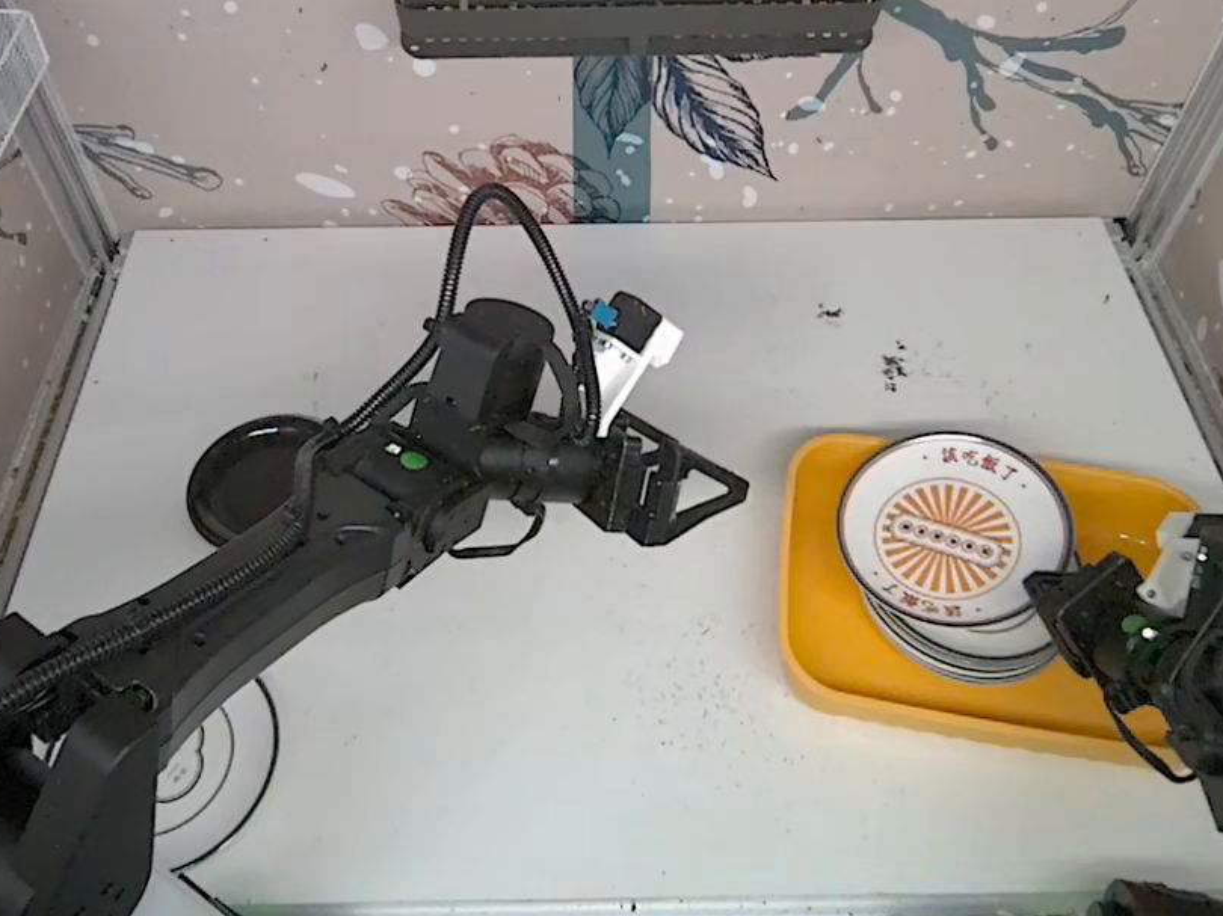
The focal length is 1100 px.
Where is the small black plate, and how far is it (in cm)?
(225, 468), 102.0 cm
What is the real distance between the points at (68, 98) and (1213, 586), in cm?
108.8
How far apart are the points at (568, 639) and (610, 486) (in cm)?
28.5
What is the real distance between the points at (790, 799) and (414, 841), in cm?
29.0
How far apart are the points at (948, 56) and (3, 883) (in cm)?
103.5
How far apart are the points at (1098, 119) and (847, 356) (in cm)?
37.2
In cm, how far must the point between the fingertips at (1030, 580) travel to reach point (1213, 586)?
19.9
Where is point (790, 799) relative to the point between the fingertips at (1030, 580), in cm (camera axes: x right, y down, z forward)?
-18.3, 17.1, 0.7
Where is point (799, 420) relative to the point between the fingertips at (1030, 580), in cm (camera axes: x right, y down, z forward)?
-12.8, -10.4, 22.9
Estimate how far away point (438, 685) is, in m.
0.90
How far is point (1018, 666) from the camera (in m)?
0.86
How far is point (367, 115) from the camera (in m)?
1.15
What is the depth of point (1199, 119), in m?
1.14
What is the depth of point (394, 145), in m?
1.18
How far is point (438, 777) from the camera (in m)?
0.85
